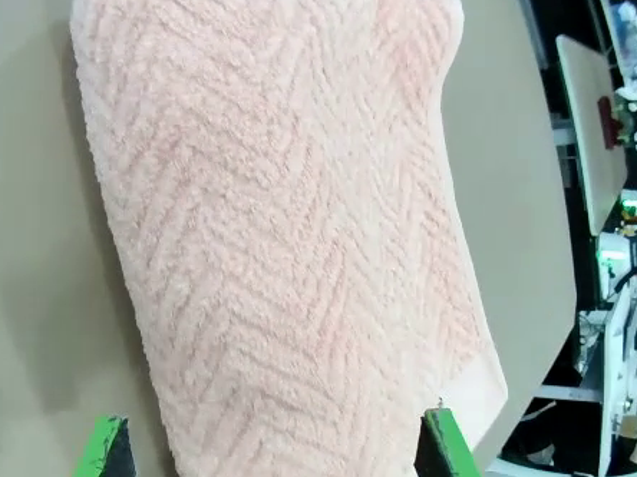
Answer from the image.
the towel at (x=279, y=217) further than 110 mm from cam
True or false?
True
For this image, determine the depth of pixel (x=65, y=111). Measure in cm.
17.1 cm
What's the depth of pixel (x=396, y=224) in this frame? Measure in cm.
23.2 cm
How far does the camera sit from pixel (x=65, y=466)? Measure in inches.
6.1 in
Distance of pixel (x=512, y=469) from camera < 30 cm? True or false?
False
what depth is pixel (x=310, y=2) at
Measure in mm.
171 mm
